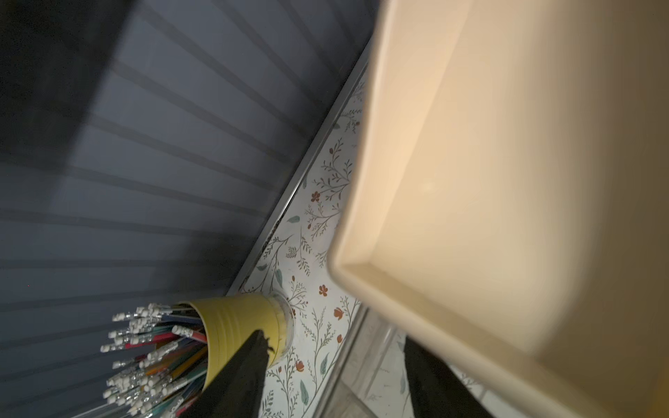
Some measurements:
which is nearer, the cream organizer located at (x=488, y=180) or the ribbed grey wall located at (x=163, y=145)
The cream organizer.
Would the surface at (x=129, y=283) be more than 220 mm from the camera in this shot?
Yes.
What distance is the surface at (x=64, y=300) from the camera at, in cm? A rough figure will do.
28 cm.
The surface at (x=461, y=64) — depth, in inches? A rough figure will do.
3 in.
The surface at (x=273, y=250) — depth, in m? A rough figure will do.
0.44 m.
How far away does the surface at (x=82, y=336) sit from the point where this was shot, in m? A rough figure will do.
0.32 m.
